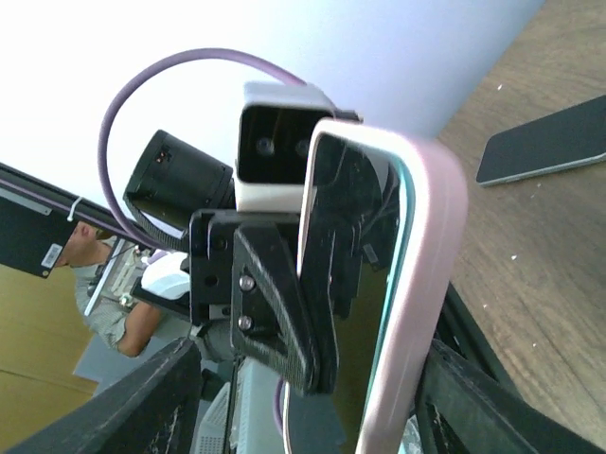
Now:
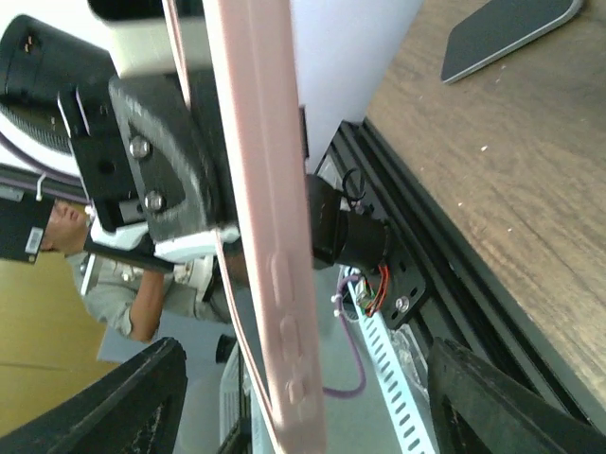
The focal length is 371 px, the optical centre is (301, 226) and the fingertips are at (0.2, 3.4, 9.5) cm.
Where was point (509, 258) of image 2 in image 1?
[532, 374]
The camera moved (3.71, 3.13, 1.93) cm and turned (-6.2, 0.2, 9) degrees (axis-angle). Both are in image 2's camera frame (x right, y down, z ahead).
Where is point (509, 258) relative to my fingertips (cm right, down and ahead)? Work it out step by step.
In image 1: (532, 374)
Lens distortion: small
Without the rotation = (532, 374) rotated by (6.2, -0.2, -9) degrees = (540, 293)
Parallax in y = 293 − 258 = 35 px
Pixels from centre = 293 − 226 = 67 px
Depth = (focal length × move down − pixels from centre × move ahead) ÷ parallax = (371 × 3.13 − 67 × 1.93) ÷ 35 = (1161.23 − 129.31) ÷ 35 = 1031.92 ÷ 35 = 29.5 cm
Right of the camera ≈ 16.8 cm
Down from the camera ≈ 2.6 cm
From the fingertips = (right, down, depth) − fingertips = (16.8, 2.6, 29.5) − (0.2, 3.4, 9.5) = (16.6, -0.8, 20.0) cm
Would the fingertips close on that exact spot? no
